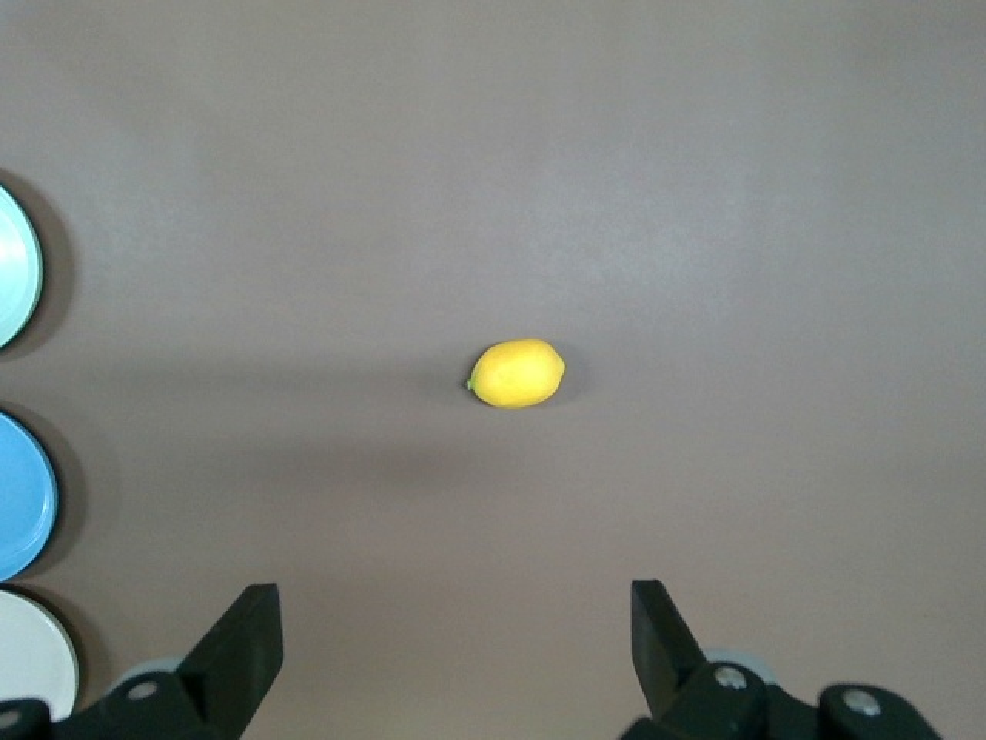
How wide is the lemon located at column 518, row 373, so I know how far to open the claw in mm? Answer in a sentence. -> That'd be about 73 millimetres.
